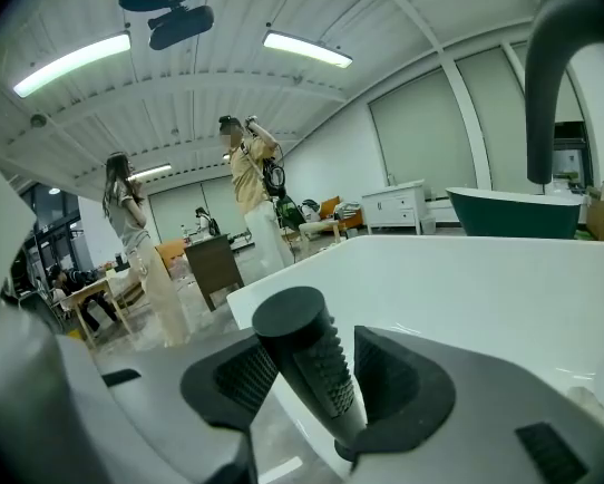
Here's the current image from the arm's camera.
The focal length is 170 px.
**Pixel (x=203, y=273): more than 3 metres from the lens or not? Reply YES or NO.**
NO

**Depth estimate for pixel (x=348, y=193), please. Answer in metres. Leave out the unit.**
3.823

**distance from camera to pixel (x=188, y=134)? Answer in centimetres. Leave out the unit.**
279.8

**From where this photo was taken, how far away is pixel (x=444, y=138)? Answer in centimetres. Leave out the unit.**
188.7

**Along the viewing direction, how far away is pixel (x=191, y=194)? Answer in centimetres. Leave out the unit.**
457.2

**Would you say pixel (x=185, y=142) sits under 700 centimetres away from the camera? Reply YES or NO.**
YES

